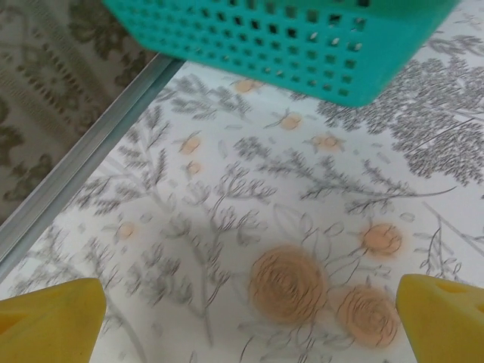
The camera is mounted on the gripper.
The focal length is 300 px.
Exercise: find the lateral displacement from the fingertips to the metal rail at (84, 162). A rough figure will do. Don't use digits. one hundred sixteen millimetres left
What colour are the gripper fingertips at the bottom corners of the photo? Yellow
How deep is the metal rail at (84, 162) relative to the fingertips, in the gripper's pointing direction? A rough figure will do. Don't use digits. one hundred twenty-three millimetres
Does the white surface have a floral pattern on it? Yes
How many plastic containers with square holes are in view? One
